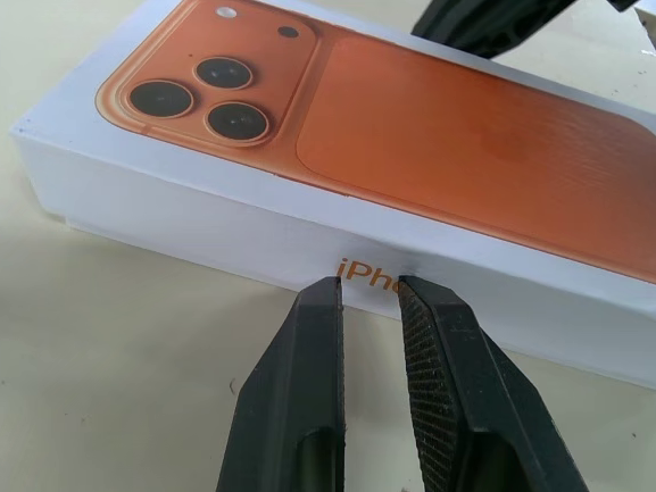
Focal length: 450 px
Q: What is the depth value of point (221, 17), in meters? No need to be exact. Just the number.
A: 0.14
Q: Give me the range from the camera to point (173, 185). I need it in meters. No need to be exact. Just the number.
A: 0.09
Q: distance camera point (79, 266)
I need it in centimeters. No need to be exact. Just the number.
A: 11
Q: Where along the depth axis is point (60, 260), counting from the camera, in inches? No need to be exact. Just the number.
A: 4
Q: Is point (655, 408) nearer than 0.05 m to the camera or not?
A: no
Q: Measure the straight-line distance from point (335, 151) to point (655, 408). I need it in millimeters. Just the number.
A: 113
